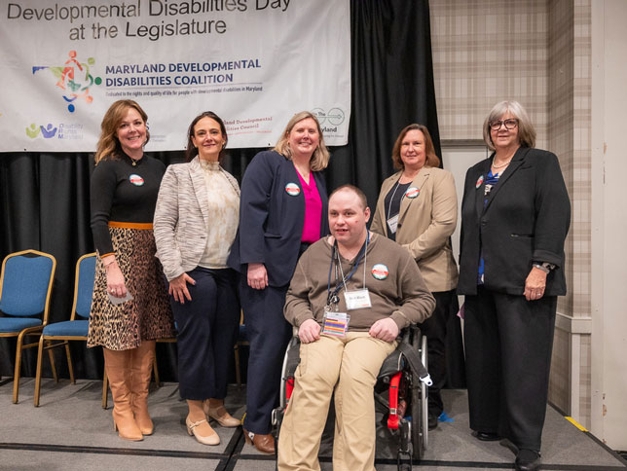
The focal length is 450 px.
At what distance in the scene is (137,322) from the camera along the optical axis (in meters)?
2.17

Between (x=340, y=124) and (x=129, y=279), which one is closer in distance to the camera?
(x=129, y=279)

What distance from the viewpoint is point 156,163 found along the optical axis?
235 centimetres

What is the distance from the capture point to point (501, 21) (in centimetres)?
313

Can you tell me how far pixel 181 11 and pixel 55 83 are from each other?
1.04 m

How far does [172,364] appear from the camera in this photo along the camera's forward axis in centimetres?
321

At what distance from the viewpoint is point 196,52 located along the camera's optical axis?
10.2ft

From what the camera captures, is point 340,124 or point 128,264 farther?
point 340,124

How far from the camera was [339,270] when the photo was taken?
189cm

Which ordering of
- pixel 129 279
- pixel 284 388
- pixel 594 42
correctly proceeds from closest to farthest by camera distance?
pixel 284 388 → pixel 129 279 → pixel 594 42

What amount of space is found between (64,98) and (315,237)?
2.28 metres

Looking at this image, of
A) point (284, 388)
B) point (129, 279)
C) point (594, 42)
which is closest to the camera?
point (284, 388)

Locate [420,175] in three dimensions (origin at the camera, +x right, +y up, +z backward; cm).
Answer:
(55, 31, -232)

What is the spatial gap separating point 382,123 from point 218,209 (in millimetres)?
1460

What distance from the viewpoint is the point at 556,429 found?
2330mm

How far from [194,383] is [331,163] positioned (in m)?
1.70

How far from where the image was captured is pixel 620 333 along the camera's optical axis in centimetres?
280

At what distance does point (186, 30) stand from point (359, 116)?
134 centimetres

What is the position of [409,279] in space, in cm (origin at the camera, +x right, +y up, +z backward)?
(41, -19, -190)

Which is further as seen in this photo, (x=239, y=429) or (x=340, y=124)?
(x=340, y=124)

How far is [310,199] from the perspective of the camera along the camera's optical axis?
6.95 feet

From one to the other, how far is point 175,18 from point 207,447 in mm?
2741

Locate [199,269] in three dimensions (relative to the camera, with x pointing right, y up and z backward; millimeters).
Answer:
(-545, -160, -2139)
